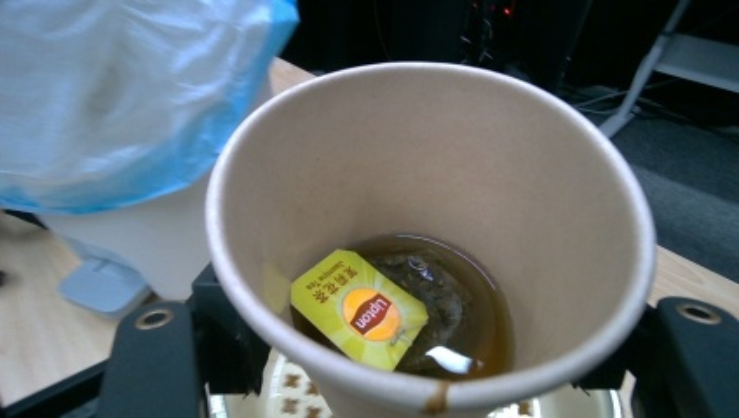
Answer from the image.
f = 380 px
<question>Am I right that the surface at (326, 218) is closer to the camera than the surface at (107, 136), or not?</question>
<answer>Yes.</answer>
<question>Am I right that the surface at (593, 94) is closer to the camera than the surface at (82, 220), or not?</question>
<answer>No.</answer>
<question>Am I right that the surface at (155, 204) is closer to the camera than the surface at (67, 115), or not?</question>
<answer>No.</answer>
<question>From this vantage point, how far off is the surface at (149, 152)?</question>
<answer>20.5 cm.</answer>
